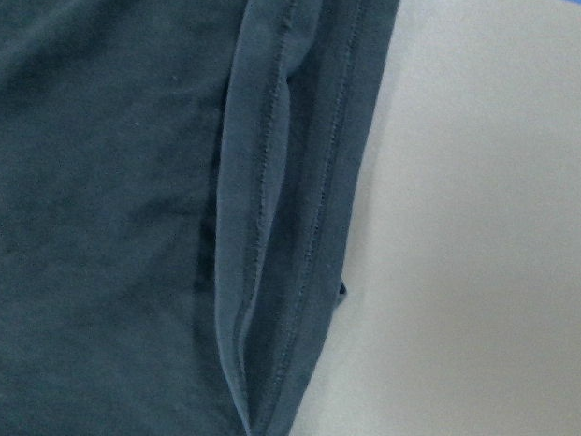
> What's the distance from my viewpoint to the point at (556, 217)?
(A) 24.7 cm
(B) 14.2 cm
A
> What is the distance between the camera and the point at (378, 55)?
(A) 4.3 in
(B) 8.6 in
B
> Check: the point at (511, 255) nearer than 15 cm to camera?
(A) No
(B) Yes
A
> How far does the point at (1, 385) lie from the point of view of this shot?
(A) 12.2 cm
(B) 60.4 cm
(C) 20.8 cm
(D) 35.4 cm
C
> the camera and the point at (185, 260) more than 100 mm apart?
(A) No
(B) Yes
B
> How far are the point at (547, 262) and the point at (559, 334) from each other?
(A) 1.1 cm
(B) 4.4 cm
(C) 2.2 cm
B
